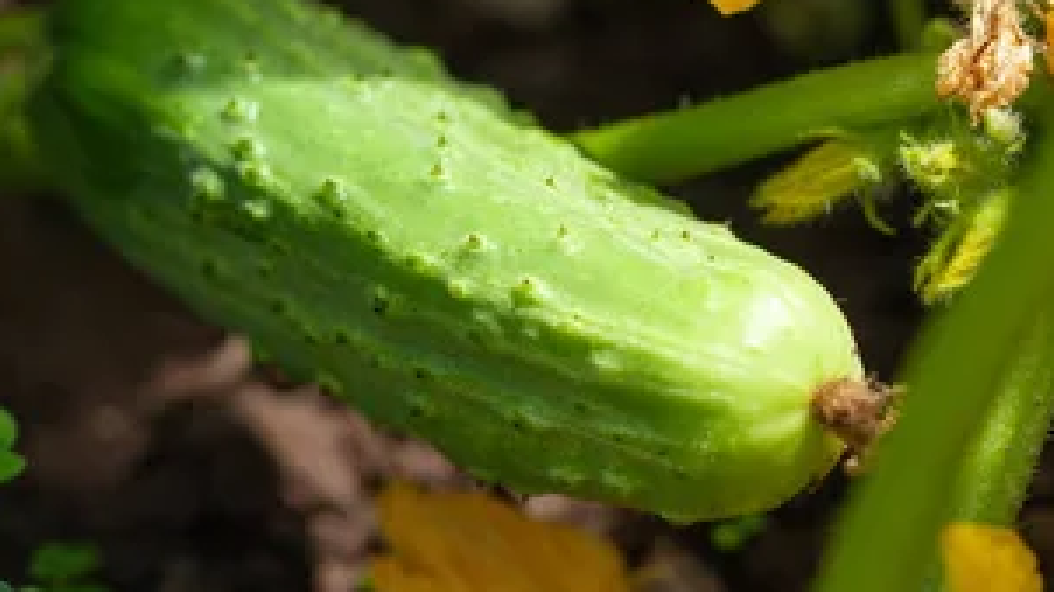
The green stem at x=957, y=408 or the cucumber at x=428, y=250, which one's closer? Reply in plain English.
Checking the cucumber at x=428, y=250 against the green stem at x=957, y=408, the one with less depth is the green stem.

Give me the depth of the flower petal at x=512, y=583. In cm, please. Reply in plain English.
The distance between the lens and the flower petal at x=512, y=583 is 45.2 cm.

how far behind the point at x=548, y=271, depth-wise, is the point at x=117, y=513 in cm? Reply in plain English.
How much farther the point at x=117, y=513 is than the point at x=548, y=271 from the camera: 7.3 cm.

The point at x=1017, y=425 vs the point at x=8, y=96: is the first one farther from the camera? Reply YES or NO.
NO.

How far apart are the point at x=1017, y=425 and the green stem at x=957, y=408 in real space, point to point in cm? Reply in plain English.
Straight-line distance, the point at x=1017, y=425 to the green stem at x=957, y=408: 5.7 cm.

